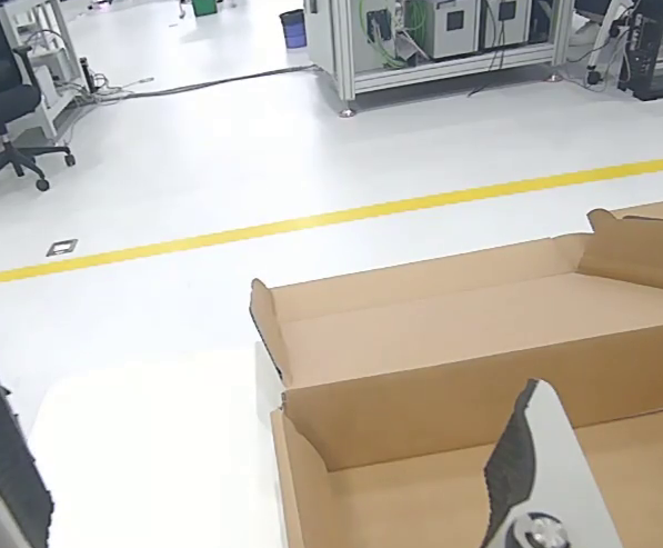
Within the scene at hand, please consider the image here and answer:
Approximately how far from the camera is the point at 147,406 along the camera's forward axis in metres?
0.426

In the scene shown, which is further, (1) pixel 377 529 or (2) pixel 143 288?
(2) pixel 143 288

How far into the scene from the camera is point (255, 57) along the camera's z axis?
14.323 ft

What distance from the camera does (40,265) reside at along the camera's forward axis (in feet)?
7.229

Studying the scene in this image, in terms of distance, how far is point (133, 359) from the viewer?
162.3 centimetres

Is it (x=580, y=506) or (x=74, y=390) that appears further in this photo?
(x=74, y=390)

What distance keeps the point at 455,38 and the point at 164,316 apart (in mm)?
2338

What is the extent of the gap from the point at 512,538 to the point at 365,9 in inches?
132.27

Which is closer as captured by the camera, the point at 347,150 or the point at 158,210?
the point at 158,210

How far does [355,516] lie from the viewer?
32.3cm

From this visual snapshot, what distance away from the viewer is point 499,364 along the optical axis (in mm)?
355

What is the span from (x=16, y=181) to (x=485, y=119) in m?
2.647

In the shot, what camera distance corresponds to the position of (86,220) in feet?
8.164

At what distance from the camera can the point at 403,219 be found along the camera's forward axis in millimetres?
2197

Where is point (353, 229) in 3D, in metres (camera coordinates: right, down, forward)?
(0.083, -0.169, 2.167)

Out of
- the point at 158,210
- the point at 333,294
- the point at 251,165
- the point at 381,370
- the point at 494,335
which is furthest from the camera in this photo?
the point at 251,165

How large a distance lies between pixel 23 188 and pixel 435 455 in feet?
10.531

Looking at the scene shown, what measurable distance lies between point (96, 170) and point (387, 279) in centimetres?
285.9

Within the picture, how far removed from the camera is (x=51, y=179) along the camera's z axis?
2.974 metres

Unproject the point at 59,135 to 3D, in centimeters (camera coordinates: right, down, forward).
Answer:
(-185.8, -97.1, 356.4)

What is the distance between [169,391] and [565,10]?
11.552 feet

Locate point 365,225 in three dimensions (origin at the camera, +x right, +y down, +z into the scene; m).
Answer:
(0.131, -0.187, 2.185)

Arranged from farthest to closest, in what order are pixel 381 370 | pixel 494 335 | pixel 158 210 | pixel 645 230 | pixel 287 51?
pixel 287 51 > pixel 158 210 > pixel 645 230 > pixel 494 335 > pixel 381 370
